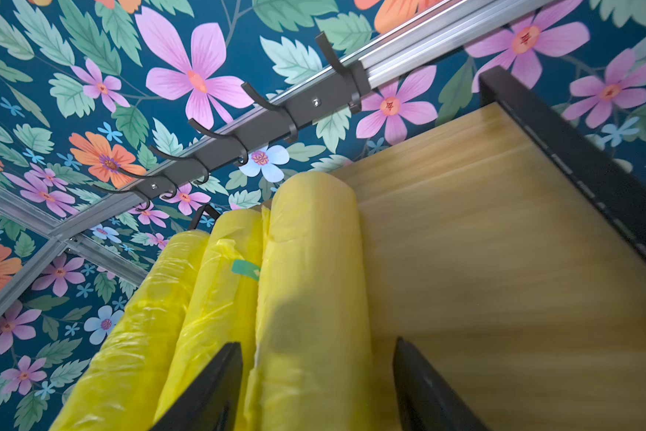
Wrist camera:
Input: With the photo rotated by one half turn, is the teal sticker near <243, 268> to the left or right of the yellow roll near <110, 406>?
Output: left
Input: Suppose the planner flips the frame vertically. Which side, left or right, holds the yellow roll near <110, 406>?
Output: left
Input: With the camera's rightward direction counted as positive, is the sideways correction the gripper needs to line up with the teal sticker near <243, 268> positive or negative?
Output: negative
